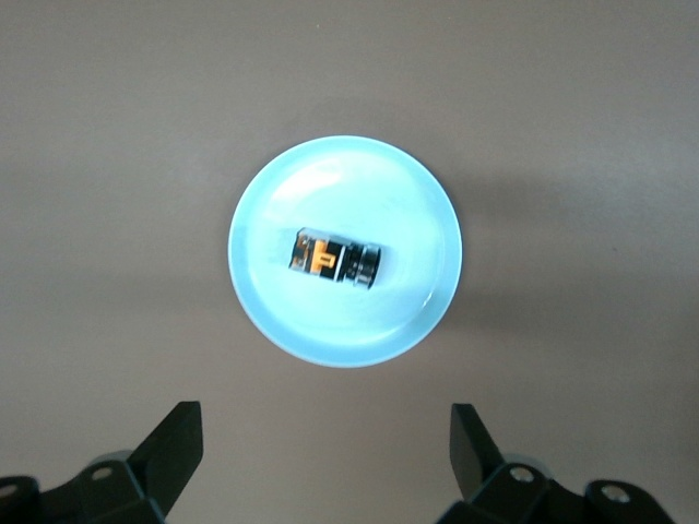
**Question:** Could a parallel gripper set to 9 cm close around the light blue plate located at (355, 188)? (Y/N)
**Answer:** N

